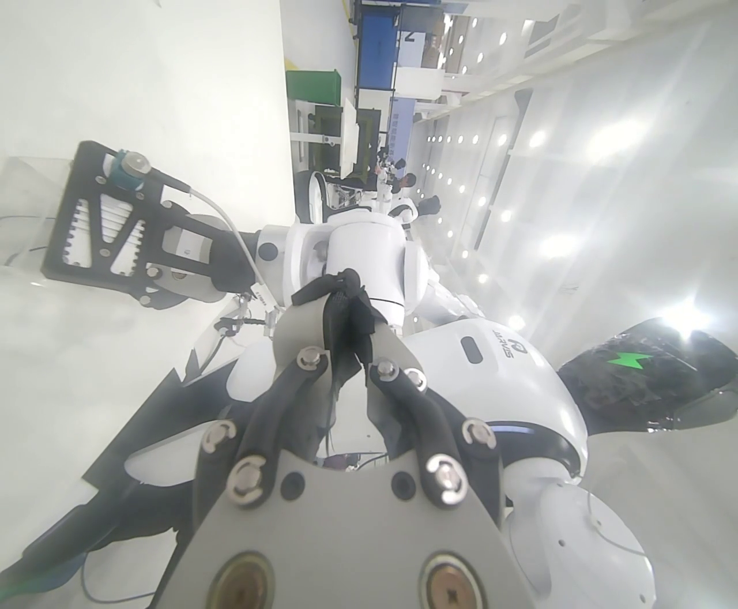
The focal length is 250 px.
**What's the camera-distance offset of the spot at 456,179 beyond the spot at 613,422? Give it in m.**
6.04

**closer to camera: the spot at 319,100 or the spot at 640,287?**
spot at 319,100

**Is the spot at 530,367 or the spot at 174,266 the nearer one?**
spot at 174,266

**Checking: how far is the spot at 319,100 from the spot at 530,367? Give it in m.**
2.74

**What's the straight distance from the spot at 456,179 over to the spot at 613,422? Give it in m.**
7.21

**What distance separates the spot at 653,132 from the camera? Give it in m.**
3.45

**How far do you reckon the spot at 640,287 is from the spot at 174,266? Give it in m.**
5.47

